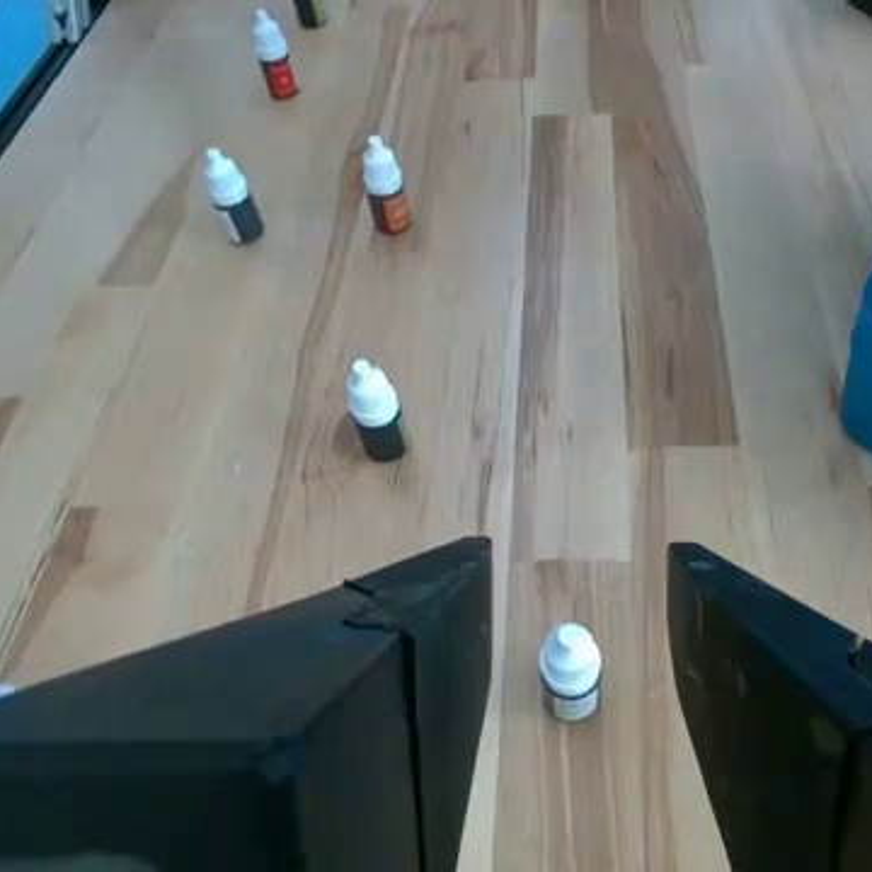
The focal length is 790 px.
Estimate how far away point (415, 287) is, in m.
0.367
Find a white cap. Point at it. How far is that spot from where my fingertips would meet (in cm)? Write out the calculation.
Where the fingertips would meet: pixel (591, 574), depth ≈ 10.9 cm
White cap: pixel (371, 396), depth ≈ 28.5 cm
Forward = object depth - fingertip depth = 28.5 - 10.9 = 17.6 cm
Right of the fingertips ≈ -6.2 cm
Down from the fingertips ≈ -3.4 cm
Total distance = sqrt(forward^2 + right^2 + down^2) = sqrt(17.6^2 + (-6.2)^2 + (-3.4)^2) = 19.0 cm
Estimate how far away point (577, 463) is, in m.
0.302
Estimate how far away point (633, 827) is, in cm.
22.7
